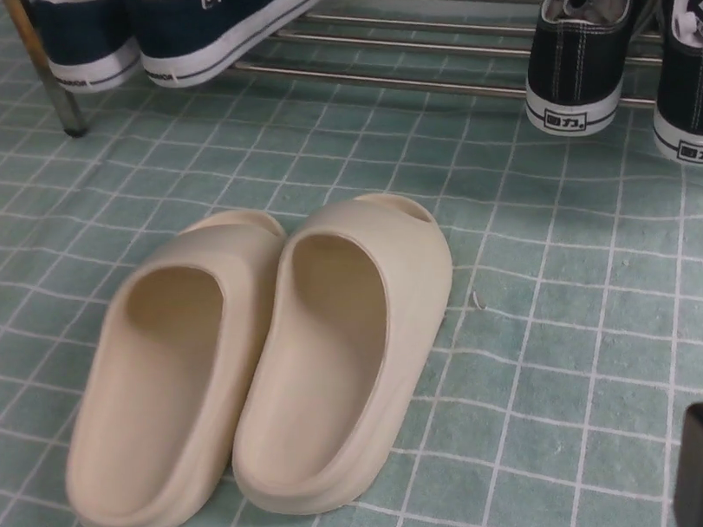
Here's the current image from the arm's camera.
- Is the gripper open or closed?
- I can't tell, because only a dark edge at the right of the photo might be part of the gripper.
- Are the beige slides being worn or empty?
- The beige slides are empty.
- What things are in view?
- A pair of beige slides, some dark sneakers with white soles, a metal rack and a green floor covering with a white grid are in view.
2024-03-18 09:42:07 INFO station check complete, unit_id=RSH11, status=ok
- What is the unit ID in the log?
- The unit ID is RSH11.
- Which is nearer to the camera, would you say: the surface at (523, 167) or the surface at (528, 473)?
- The surface at (528, 473).
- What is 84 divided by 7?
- 84 divided by 7 is 12.
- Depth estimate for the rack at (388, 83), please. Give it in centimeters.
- 74.3cm.
